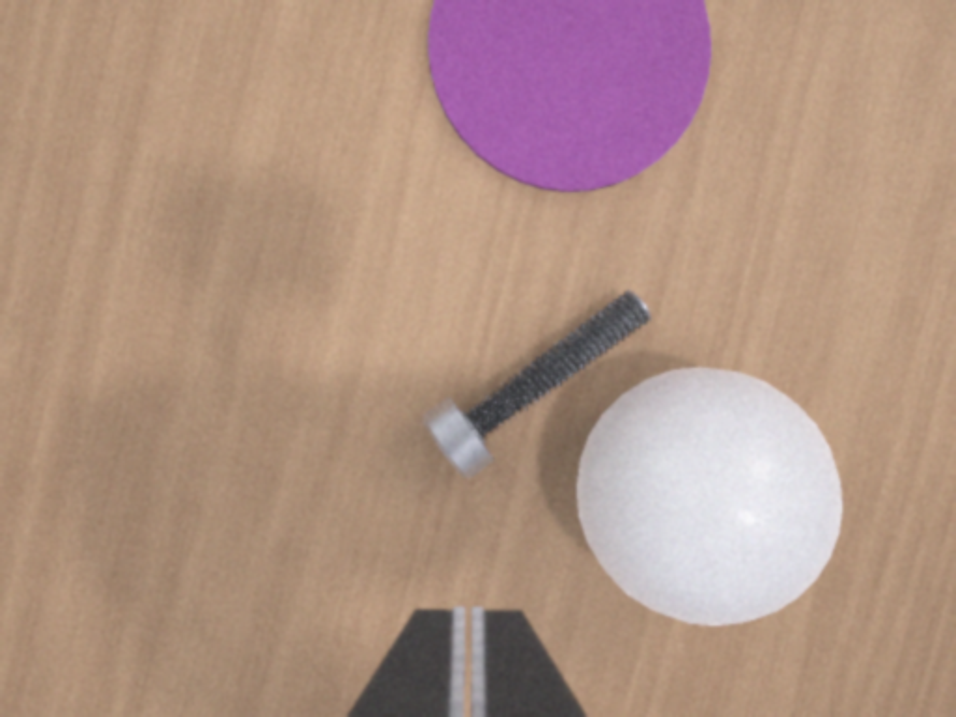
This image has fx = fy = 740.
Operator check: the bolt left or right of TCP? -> The answer is right.
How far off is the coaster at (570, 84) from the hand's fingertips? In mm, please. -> My estimate: 170mm.
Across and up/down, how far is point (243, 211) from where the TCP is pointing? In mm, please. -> I'd say 67mm left and 39mm up.
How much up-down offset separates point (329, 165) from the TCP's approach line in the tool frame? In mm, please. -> Point (329, 165) is 52mm up.
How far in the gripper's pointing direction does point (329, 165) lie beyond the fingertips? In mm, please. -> Still 143mm.
